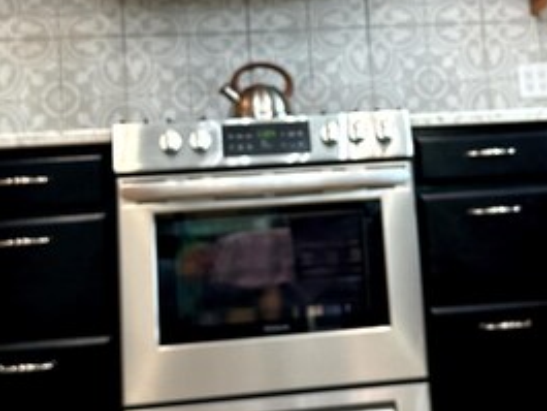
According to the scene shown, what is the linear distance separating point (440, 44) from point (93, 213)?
50.8 inches

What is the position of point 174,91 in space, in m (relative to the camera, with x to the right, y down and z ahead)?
(-0.30, -0.35, 3.35)

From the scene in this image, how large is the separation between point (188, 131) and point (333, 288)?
54cm

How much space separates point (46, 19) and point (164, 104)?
44 centimetres

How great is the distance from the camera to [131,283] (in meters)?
2.74

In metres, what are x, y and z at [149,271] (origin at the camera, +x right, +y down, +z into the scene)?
(-0.30, 0.16, 2.75)

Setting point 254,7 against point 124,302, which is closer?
point 124,302

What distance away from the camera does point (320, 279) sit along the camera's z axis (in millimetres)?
2808

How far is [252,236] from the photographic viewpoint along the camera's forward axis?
282 centimetres

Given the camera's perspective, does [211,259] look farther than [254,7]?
No

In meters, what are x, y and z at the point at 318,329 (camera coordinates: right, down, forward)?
(0.12, 0.31, 2.78)

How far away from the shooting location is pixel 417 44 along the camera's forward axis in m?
3.42

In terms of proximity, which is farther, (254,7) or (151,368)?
(254,7)

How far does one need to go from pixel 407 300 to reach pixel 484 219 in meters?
0.30

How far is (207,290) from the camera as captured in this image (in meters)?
2.78

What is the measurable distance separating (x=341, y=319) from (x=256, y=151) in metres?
0.48

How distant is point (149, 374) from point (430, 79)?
1.32 meters

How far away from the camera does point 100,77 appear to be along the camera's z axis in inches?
132

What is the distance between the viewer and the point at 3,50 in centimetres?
335

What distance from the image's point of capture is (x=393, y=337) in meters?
2.76

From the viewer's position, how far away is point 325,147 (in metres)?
2.80
